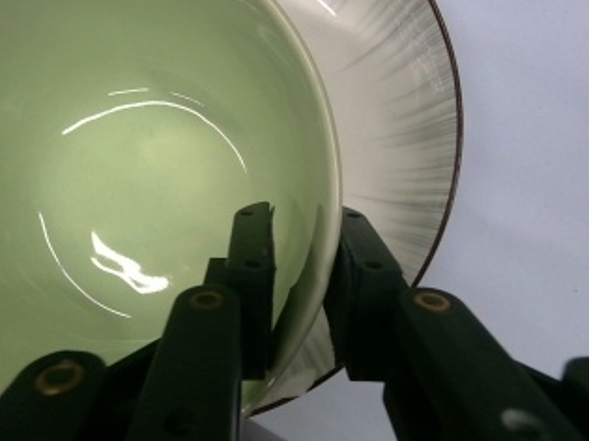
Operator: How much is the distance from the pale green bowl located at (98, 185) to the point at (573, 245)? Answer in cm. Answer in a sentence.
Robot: The actual distance between the pale green bowl located at (98, 185) and the point at (573, 245) is close to 16.7cm.
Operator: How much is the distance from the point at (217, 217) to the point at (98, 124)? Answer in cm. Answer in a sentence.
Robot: The actual distance between the point at (217, 217) and the point at (98, 124) is close to 5.3cm.
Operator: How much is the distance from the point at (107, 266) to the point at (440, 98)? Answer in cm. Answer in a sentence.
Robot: The actual distance between the point at (107, 266) and the point at (440, 98) is close to 12.1cm.
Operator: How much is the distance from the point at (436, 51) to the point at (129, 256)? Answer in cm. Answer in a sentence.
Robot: The actual distance between the point at (436, 51) and the point at (129, 256) is close to 11.8cm.
